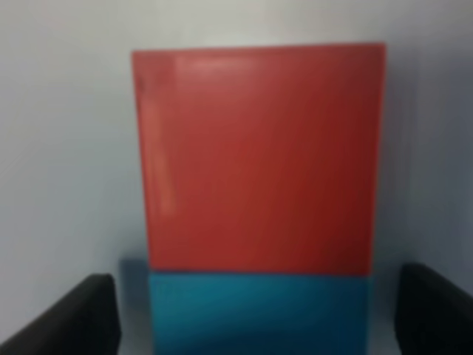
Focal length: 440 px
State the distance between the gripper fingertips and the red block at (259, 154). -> 0.049 metres
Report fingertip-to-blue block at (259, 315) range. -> 0.023 metres
